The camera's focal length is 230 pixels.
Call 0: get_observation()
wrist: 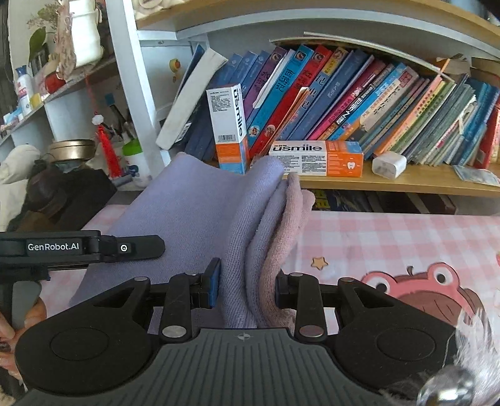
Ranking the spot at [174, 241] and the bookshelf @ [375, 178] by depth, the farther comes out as the bookshelf @ [375, 178].
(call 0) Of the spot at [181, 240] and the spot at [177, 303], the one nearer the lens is the spot at [177, 303].
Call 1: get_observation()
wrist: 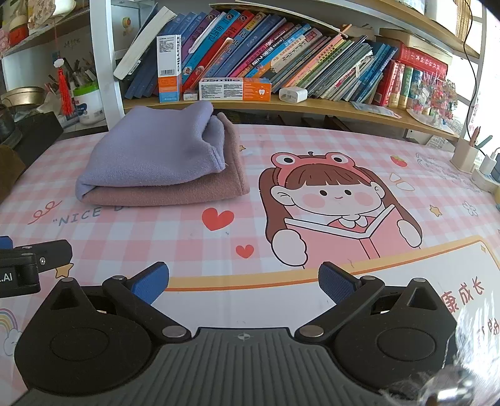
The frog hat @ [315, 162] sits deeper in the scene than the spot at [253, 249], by 12 cm.
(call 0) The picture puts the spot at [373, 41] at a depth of 34 cm.
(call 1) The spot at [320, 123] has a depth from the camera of 66 cm.
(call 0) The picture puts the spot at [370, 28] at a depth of 32 cm.
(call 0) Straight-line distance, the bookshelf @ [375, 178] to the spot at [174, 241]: 30 cm.
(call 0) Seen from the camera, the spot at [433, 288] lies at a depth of 18 cm.
